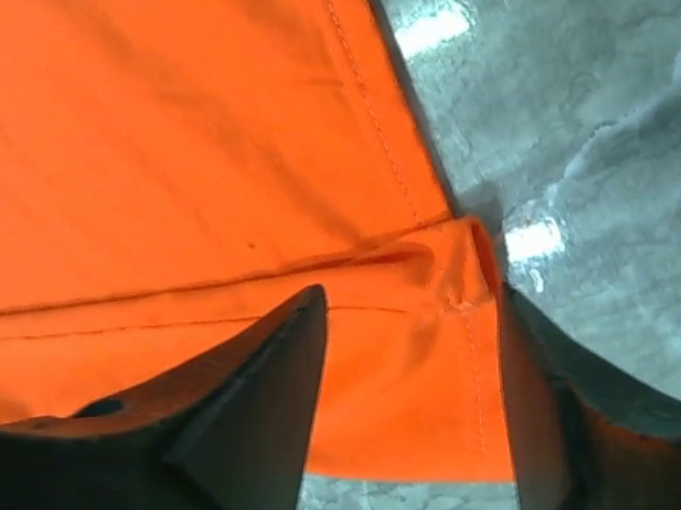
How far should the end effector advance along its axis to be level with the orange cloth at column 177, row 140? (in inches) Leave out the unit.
3.7
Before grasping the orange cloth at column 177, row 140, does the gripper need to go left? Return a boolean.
True
